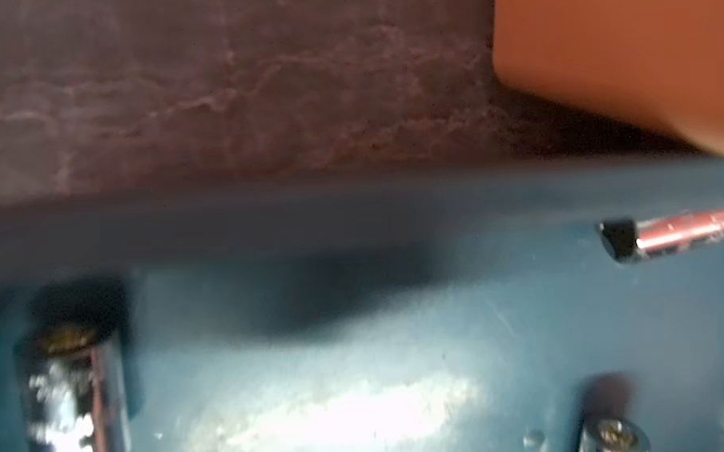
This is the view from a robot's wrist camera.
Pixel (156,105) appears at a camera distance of 11.0 centimetres.
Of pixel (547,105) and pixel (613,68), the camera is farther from pixel (547,105).
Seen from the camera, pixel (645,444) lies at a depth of 13.1 centimetres.
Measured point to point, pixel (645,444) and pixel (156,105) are 13.6 centimetres apart.
